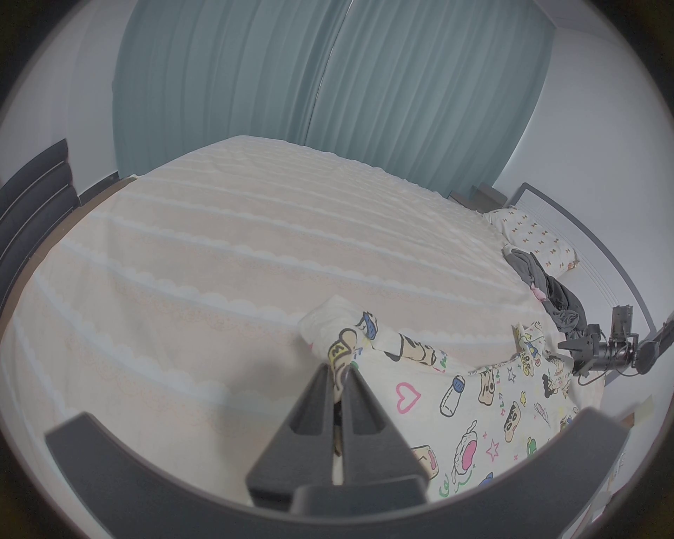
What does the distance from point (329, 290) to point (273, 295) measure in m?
0.062

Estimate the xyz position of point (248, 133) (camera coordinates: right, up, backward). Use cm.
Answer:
(-57.9, 89.5, -95.4)

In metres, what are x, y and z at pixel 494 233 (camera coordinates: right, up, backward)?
(0.912, 0.206, -0.828)

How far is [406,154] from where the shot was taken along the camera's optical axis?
1.124 meters

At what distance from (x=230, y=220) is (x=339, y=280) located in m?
0.184

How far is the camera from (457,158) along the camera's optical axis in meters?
1.150

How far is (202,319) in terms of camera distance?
136mm

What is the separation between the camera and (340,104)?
87.8cm

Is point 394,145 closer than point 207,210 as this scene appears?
No

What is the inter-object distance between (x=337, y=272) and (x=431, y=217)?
0.479 m

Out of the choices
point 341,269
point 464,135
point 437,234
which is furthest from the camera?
point 464,135

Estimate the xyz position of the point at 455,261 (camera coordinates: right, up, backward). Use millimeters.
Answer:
(273, 18, -371)

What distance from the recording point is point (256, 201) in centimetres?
30.2

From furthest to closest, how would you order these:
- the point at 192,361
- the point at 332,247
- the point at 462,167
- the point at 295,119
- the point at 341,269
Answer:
the point at 462,167 > the point at 295,119 > the point at 332,247 > the point at 341,269 > the point at 192,361

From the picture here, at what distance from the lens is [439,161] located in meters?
1.160

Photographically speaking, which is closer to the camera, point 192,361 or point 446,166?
point 192,361

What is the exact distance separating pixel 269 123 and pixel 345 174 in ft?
2.696

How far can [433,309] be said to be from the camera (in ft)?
0.769

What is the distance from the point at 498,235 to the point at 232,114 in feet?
5.911

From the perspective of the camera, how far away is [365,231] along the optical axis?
331 millimetres

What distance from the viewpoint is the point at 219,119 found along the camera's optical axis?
0.858 meters

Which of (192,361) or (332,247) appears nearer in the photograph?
(192,361)

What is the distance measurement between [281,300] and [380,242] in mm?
208
